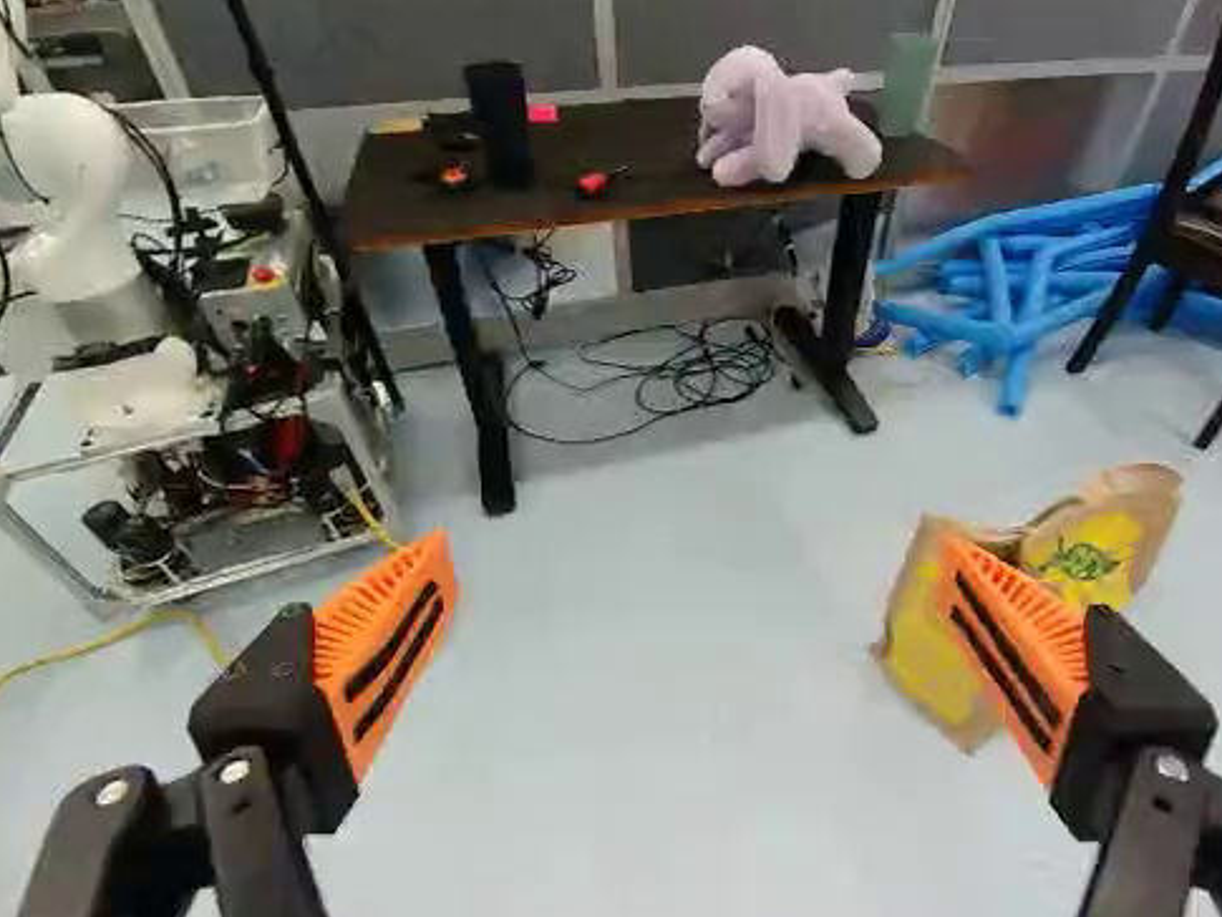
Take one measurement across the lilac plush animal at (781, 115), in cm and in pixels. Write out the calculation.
Physical span ≈ 25.6 cm
Endpoints: (701, 115), (855, 115)
Apparent span = 855 - 701 = 154 px
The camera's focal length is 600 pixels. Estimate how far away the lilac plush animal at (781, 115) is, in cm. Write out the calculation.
Distance from the camera = focal length * physical span / apparent span = 600 * 25.6 / 154 = 99.7 cm
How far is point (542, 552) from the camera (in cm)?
123.5
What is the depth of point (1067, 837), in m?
0.85
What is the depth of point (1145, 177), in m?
2.06
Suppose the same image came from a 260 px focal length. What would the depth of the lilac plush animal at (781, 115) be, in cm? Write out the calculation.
Distance from the camera = focal length * physical span / apparent span = 260 * 25.6 / 154 = 43.2 cm
